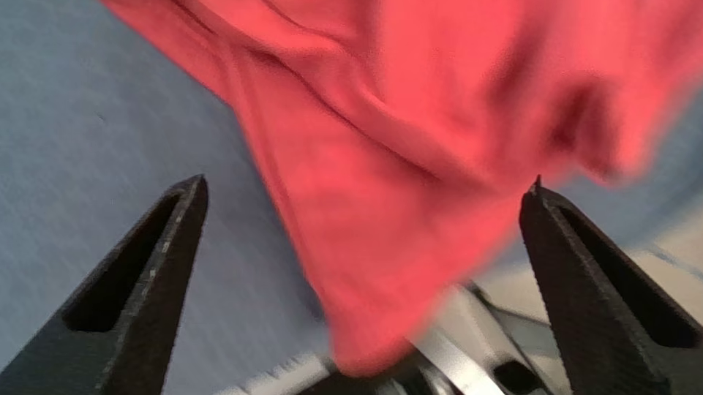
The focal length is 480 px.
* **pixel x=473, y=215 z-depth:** 6 inches
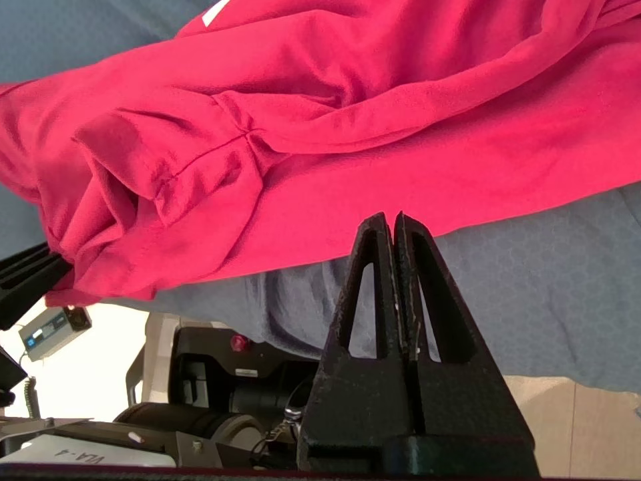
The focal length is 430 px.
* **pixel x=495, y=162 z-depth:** 8 inches
